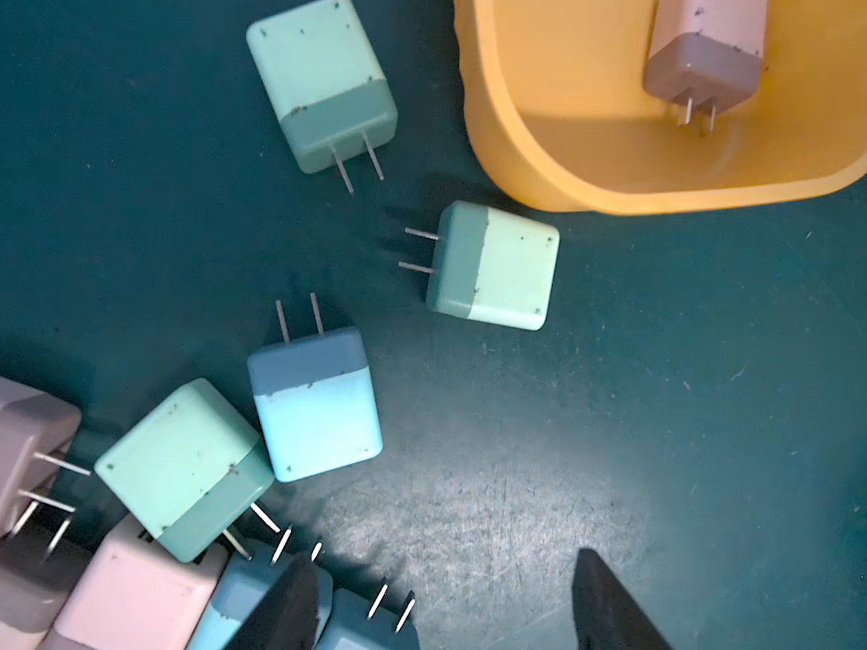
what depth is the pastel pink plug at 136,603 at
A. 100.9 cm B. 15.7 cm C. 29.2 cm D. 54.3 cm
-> B. 15.7 cm
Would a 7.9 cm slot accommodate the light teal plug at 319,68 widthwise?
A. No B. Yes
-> B. Yes
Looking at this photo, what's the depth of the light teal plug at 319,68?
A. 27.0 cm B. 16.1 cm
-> B. 16.1 cm
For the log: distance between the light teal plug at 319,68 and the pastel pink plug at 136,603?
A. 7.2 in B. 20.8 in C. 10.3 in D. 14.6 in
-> A. 7.2 in
